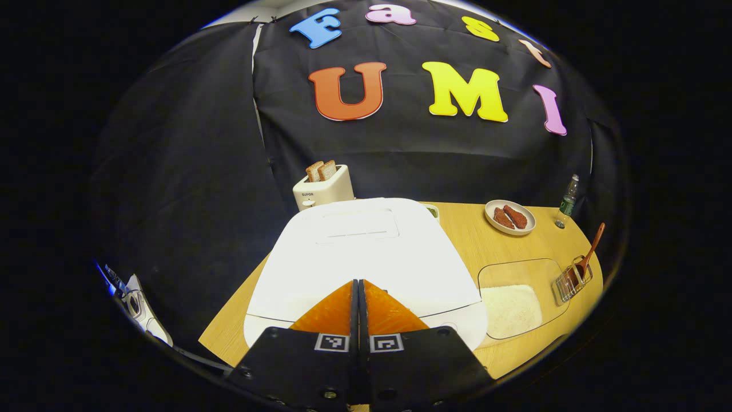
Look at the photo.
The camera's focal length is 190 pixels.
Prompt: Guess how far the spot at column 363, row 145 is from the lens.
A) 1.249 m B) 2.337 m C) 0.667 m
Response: C) 0.667 m

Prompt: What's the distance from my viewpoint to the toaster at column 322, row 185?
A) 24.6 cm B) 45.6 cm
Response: B) 45.6 cm

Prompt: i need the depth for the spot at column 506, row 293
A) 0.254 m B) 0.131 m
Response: A) 0.254 m

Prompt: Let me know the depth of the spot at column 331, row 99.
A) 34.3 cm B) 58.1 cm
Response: B) 58.1 cm

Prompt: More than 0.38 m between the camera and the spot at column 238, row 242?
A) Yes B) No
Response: A) Yes

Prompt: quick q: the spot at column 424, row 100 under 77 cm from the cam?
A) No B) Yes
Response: B) Yes

